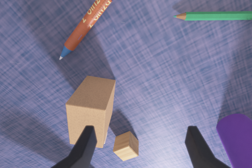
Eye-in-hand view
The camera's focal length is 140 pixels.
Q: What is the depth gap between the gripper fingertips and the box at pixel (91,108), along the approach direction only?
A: 0.053 m in the pointing direction.
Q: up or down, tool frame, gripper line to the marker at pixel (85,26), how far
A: 0.066 m up.
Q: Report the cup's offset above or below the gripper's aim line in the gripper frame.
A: Shift 0.087 m down to line up.
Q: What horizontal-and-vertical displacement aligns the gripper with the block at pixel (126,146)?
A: Needs 0.024 m to the left and 0.139 m down to point at the block at pixel (126,146).
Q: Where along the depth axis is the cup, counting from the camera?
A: That's 0.197 m.
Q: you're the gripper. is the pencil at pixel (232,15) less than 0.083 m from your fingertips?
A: no
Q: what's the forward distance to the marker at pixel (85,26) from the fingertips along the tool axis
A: Estimated 0.112 m.
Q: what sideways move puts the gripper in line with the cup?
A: For the cup: 0.159 m to the right.
